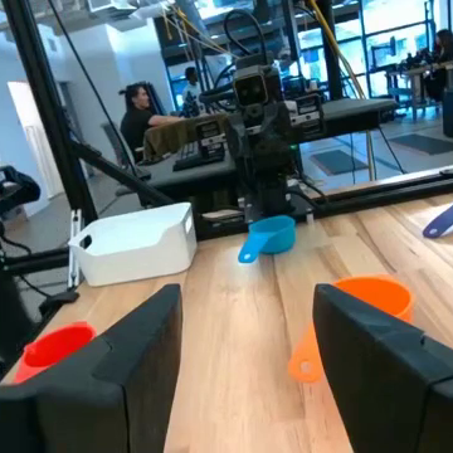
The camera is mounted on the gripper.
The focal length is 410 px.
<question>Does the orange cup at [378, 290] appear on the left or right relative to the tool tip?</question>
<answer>right</answer>
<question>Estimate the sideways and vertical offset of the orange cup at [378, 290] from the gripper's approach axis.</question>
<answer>14.6 centimetres to the right / 13.5 centimetres down</answer>
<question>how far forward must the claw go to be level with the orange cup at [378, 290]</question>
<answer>24.7 centimetres</answer>
